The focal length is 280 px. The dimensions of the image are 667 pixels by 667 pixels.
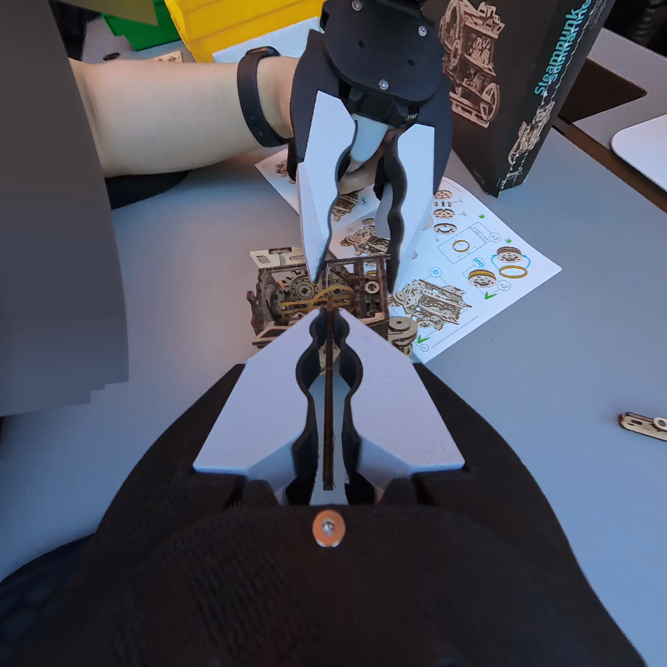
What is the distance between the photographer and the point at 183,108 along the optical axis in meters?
0.263

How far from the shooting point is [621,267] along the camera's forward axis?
0.728 ft

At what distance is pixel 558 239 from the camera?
240mm

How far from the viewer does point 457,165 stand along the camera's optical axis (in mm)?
293

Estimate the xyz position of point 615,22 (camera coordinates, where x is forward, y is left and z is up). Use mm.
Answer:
(1507, -1516, 1673)

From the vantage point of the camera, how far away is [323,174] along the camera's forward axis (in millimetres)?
157

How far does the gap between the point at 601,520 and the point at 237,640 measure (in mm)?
214

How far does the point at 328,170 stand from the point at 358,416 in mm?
140

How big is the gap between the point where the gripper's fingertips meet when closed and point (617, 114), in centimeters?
39.9

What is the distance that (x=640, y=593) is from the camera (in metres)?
0.144

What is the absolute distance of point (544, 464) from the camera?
0.173 meters

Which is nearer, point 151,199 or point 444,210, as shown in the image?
point 444,210

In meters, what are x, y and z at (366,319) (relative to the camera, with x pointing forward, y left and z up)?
(0.156, -0.018, 0.008)

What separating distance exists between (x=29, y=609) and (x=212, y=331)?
0.622 ft

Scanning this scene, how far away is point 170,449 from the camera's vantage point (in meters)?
0.068

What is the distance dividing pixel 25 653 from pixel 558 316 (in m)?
0.385

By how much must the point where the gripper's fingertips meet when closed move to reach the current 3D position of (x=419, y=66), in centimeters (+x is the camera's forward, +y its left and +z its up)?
(1.0, -5.2, 14.3)

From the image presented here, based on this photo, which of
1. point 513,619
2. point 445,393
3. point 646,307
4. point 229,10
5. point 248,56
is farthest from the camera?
point 229,10

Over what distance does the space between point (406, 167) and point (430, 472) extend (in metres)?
0.170

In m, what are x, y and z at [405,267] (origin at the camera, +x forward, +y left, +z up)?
(0.177, -0.045, 0.042)

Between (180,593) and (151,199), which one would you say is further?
(151,199)

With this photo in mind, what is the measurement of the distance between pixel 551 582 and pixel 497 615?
0.046ft

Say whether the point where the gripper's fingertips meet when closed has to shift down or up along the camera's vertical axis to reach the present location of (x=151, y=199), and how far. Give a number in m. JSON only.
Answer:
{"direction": "up", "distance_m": 0.146}

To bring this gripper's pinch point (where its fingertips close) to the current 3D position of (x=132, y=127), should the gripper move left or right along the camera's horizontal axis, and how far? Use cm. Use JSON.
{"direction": "left", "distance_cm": 19.8}

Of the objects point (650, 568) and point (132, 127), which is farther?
point (132, 127)

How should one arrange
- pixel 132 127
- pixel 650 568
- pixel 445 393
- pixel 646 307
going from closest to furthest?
pixel 445 393
pixel 650 568
pixel 646 307
pixel 132 127

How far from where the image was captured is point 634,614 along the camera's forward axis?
14.1 centimetres
